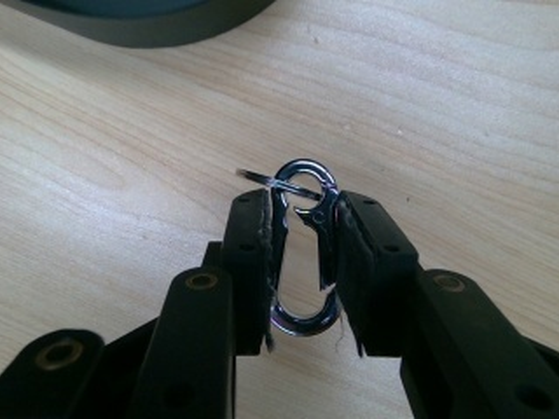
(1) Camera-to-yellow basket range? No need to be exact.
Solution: Yellow basket not found
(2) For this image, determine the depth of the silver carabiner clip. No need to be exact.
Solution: 11 centimetres
